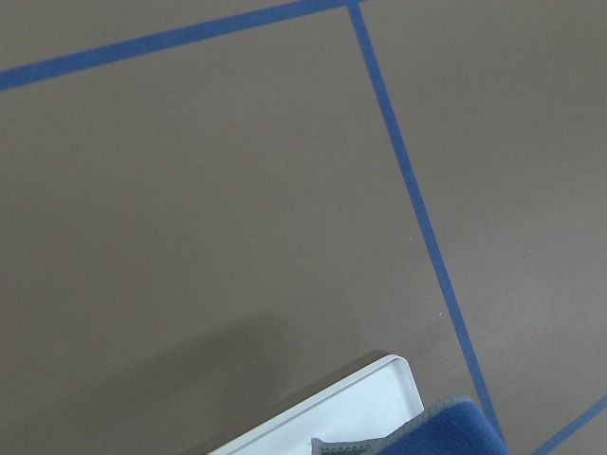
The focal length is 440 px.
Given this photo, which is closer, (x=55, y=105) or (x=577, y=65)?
(x=55, y=105)

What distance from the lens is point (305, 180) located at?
0.999 feet

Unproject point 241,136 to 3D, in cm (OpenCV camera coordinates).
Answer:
(-4.1, -6.1, 29.0)

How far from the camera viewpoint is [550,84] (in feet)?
1.277

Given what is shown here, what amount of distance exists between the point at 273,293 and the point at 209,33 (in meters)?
0.174

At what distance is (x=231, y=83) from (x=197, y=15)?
4.7 cm

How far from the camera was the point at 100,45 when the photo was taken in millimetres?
261

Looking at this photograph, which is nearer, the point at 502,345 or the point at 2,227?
the point at 2,227

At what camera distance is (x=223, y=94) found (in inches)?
11.27

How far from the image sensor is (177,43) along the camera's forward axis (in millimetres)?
277

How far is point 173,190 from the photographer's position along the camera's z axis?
0.896ft

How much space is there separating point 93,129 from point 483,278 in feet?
0.987

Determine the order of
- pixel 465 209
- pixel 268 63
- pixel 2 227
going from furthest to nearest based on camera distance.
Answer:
pixel 465 209 > pixel 268 63 > pixel 2 227

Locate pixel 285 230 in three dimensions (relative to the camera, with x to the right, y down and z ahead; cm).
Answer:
(-1.2, 0.1, 29.8)

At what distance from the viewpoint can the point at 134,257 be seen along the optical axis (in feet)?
0.866

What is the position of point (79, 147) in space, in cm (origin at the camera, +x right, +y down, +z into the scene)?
(-13.0, -4.8, 25.6)

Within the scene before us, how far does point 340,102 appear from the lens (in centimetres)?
31.6

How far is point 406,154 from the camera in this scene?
1.092 ft

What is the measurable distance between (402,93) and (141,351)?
0.839ft

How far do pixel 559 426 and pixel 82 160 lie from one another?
0.424 m

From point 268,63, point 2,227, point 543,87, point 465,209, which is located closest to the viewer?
point 2,227

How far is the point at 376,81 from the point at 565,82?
0.645 feet

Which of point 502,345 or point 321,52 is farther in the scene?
point 502,345
